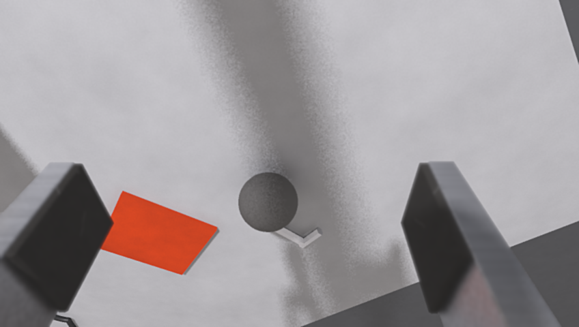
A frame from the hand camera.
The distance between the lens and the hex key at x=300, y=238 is 29.4 cm.
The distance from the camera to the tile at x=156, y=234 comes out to 29.3 cm.
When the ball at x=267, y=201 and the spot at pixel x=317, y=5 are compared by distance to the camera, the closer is the spot at pixel x=317, y=5.
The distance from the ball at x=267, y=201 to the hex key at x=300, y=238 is 8.8 cm.
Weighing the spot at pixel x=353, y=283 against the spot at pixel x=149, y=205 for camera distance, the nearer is the spot at pixel x=149, y=205.
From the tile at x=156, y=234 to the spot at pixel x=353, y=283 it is 20.1 cm.
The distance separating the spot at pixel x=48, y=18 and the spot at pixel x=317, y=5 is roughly 14.6 cm.
